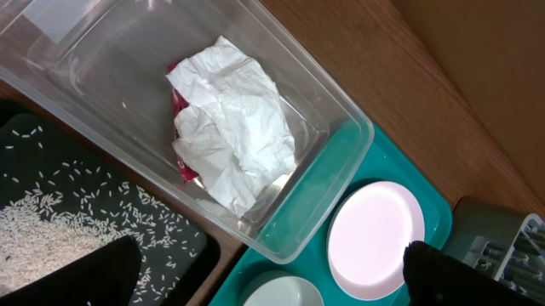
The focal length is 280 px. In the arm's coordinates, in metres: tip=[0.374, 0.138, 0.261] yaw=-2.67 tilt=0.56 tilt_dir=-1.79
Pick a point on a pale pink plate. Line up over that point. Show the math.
Pale pink plate: at (377, 223)
Going straight down, the gripper lands at: (197, 177)
Error right in the picture ≈ 0.286 m
Error up in the picture ≈ -0.090 m
Picture right, in the arm's axes = (cos(yaw), sin(yaw)) = (cos(-2.67), sin(-2.67)) = (-0.891, -0.454)
Picture up, in the arm's axes = (-sin(yaw), cos(yaw)) = (0.454, -0.891)
Move = error right · picture right + error up · picture up = 0.286 · (-0.891, -0.454) + (-0.090) · (0.454, -0.891) = (-0.296, -0.050) m
Target = tip + move = (0.374, 0.138) + (-0.296, -0.050) = (0.078, 0.088) m
Length of the move = √((-0.296)² + (-0.050)²) = 0.300 m
Lined up before moving (within 0.02 m)? 0.300 ≥ 0.02, so no
